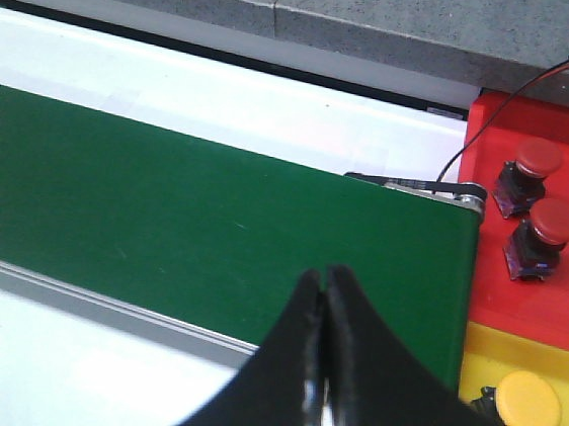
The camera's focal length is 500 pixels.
the yellow button at (527, 401) lateral displacement from the jaws:
right 12 cm
the red button at (557, 223) lateral displacement from the jaws:
right 17 cm
Up or down in image to aim the jaws at the yellow button at (527, 401):
down
